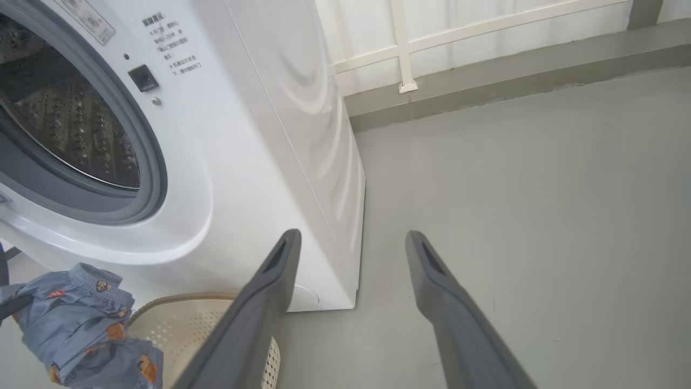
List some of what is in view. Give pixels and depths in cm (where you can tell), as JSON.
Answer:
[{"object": "low wall ledge", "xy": [486, 69], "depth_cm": 95.4}, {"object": "steel drum", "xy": [65, 125]}]

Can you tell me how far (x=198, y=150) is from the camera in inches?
11.24

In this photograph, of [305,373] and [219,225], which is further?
[305,373]

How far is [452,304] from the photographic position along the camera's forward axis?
0.245 ft

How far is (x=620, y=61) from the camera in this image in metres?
0.762

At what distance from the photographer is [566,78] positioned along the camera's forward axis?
32.32 inches

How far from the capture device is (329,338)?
464 millimetres

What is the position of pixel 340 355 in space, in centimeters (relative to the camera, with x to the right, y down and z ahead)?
(-0.7, 26.7, 43.7)

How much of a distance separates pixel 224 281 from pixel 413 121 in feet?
2.629

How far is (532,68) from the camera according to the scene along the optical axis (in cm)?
86.4

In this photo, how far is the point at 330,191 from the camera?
437 millimetres

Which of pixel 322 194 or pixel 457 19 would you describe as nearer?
pixel 322 194

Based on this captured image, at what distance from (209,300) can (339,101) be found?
1.540ft

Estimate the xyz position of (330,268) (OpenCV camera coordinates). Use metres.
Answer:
(-0.021, 0.110, 0.392)

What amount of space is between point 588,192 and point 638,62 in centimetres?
59.4

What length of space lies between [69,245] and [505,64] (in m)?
1.287

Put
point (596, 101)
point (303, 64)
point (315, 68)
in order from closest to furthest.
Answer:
point (303, 64)
point (315, 68)
point (596, 101)

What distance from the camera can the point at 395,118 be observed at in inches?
37.84
